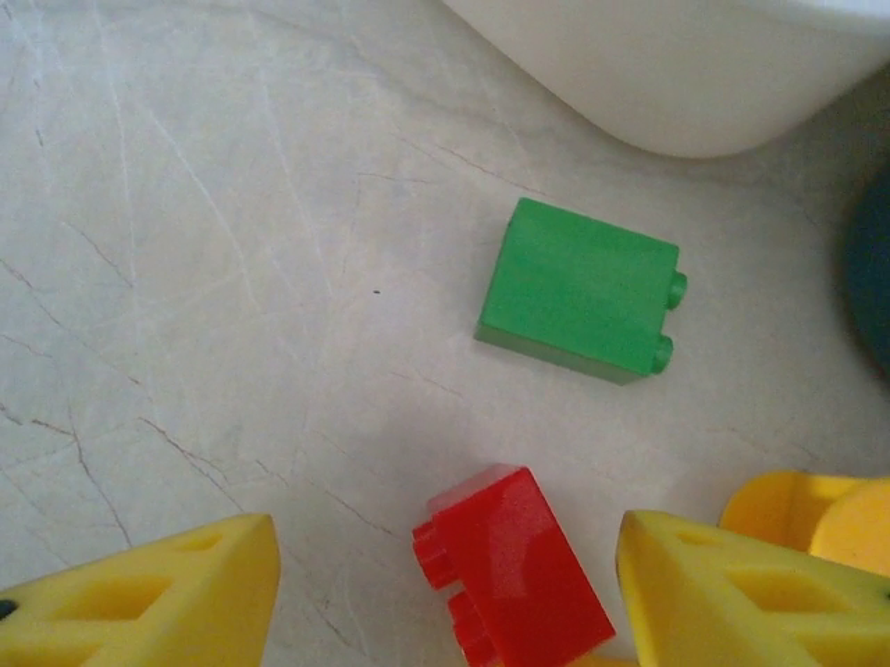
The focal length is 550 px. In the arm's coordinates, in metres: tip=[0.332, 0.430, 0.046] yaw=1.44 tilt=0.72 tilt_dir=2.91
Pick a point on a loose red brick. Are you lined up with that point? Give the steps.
Loose red brick: pixel (512, 563)
Where the gripper would land if lowered vertically: (446, 539)
Gap right in the picture ≈ 0.012 m
Gap up in the picture ≈ -0.005 m
Picture right, in the arm's axes = (cos(yaw), sin(yaw)) = (cos(1.44), sin(1.44)) = (0.130, 0.991)
Picture up, in the arm's axes = (-sin(yaw), cos(yaw)) = (-0.991, 0.130)
Move = gap right * picture right + gap up * picture up = 0.012 * (0.130, 0.991) + (-0.005) * (-0.991, 0.130) = (0.007, 0.011) m
Target = tip + move = (0.332, 0.430) + (0.007, 0.011) = (0.339, 0.441) m
Distance to move = sqrt(0.007^2 + 0.011^2) = 0.013 m
Lined up (within 0.02 m)? 0.013 < 0.02, so yes
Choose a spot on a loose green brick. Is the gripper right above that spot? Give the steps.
Loose green brick: pixel (577, 306)
Where the gripper would land if lowered vertically: (446, 539)
Gap right in the picture ≈ 0.030 m
Gap up in the picture ≈ 0.046 m
Picture right, in the arm's axes = (cos(yaw), sin(yaw)) = (cos(1.44), sin(1.44)) = (0.130, 0.991)
Picture up, in the arm's axes = (-sin(yaw), cos(yaw)) = (-0.991, 0.130)
Move = gap right * picture right + gap up * picture up = 0.030 * (0.130, 0.991) + 0.046 * (-0.991, 0.130) = (-0.042, 0.036) m
Target = tip + move = (0.332, 0.430) + (-0.042, 0.036) = (0.290, 0.466) m
Distance to move = sqrt((-0.042)^2 + 0.036^2) = 0.055 m
Lined up (within 0.02 m)? 0.055 >= 0.02, so no
